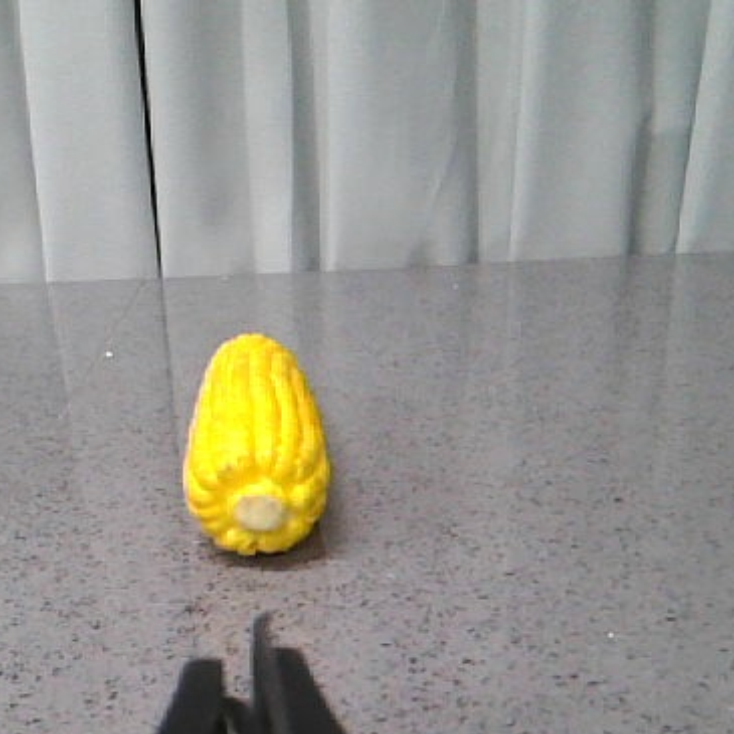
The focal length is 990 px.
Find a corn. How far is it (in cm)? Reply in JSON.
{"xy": [258, 471], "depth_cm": 32.6}
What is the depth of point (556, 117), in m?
0.706
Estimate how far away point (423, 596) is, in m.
0.315
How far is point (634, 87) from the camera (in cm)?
69.7
